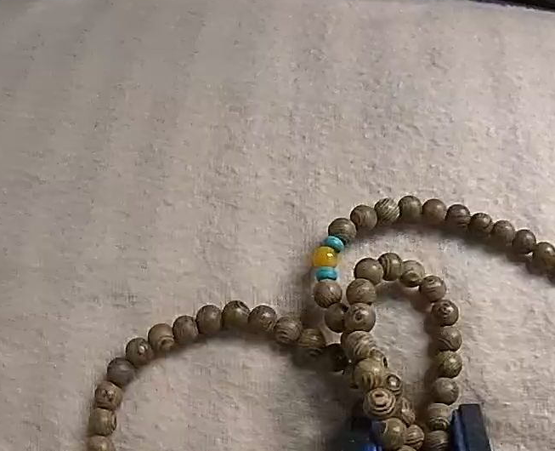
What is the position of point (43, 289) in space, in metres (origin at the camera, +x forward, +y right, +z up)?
(0.132, -0.065, -0.015)

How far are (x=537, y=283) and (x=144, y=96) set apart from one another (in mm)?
130

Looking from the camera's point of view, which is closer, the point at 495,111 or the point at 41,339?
the point at 41,339

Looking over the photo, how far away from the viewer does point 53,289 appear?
0.132m

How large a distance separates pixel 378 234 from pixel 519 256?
0.038 m

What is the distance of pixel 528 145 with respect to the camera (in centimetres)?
14.6

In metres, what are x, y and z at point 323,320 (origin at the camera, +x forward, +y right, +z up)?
(0.122, 0.011, -0.022)

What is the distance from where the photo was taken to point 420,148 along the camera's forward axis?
0.480ft

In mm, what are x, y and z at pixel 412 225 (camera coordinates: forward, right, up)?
(134, 35, 0)

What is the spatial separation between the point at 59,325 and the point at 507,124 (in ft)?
0.465

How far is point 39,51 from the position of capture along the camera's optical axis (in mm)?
176

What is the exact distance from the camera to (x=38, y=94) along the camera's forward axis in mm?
166

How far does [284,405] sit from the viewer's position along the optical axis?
4.52 inches

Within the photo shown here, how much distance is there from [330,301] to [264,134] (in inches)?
2.19

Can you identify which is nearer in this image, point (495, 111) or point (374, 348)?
point (374, 348)

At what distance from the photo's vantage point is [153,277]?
13.2 cm

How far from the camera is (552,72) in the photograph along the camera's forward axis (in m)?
0.161

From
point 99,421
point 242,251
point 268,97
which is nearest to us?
point 99,421

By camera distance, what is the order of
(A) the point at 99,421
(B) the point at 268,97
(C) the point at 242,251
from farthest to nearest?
(B) the point at 268,97 > (C) the point at 242,251 > (A) the point at 99,421

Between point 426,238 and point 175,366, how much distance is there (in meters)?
0.071

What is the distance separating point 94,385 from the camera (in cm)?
11.9

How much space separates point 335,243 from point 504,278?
0.045 m

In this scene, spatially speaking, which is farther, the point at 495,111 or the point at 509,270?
the point at 495,111
